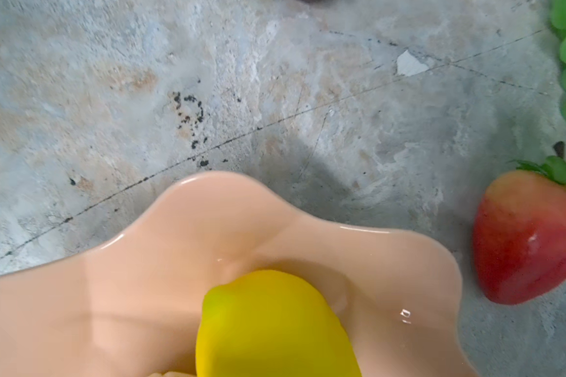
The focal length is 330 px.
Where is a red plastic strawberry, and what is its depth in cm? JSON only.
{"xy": [533, 235], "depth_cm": 16.8}
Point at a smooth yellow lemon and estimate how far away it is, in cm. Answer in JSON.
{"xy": [277, 367], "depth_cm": 11.6}
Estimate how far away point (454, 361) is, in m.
0.154
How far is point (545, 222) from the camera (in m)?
0.166
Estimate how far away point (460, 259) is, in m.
0.209
